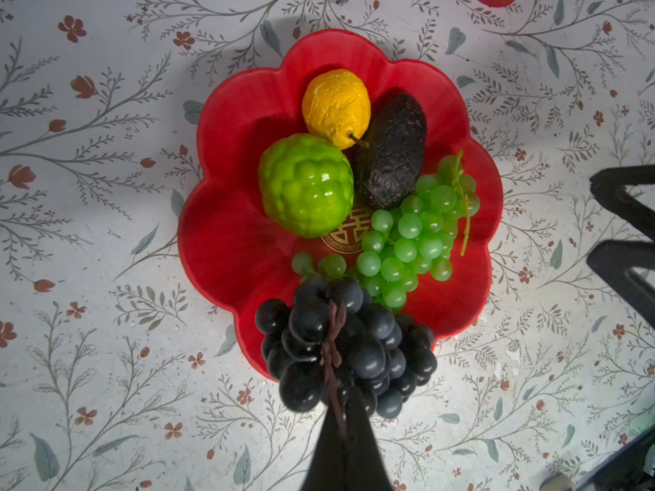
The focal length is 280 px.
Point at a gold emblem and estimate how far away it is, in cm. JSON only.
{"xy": [345, 237], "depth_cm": 25.7}
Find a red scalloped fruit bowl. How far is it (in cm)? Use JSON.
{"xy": [236, 248], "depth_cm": 21.0}
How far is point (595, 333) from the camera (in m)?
0.34
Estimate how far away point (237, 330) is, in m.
0.19
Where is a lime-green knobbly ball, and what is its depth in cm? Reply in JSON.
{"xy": [307, 181], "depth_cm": 17.7}
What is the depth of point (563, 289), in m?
0.33
